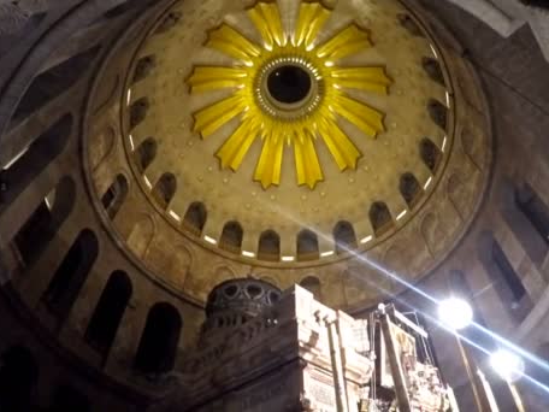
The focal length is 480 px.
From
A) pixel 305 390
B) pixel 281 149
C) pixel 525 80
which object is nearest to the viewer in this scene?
pixel 305 390

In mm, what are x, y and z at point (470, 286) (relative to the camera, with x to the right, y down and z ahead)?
(6076, 2487, 14452)

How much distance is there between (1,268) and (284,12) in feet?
42.6

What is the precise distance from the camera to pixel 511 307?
12884 millimetres

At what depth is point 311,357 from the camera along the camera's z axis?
7452 mm

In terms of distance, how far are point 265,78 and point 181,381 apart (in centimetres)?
1372

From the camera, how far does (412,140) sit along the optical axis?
18.1 meters

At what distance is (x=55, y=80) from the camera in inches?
450

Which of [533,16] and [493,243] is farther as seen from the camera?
[493,243]

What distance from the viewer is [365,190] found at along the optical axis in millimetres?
19699

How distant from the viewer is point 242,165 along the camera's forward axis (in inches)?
819

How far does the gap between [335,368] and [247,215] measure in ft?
46.5

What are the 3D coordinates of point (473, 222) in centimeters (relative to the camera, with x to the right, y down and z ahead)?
(624, 51, 1457)

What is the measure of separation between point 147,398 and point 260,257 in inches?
289

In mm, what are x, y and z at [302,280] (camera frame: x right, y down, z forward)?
(1144, 2971, 19028)

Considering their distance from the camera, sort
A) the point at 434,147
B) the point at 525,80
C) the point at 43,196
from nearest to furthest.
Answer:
the point at 525,80 < the point at 43,196 < the point at 434,147

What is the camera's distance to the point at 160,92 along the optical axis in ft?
57.5

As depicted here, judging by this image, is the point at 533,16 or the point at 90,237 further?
the point at 90,237

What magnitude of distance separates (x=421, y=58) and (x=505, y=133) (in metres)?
4.61

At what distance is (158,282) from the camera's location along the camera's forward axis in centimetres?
1639

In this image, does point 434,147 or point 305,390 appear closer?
point 305,390

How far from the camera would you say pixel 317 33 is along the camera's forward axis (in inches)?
722

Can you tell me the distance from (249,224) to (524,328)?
1148cm
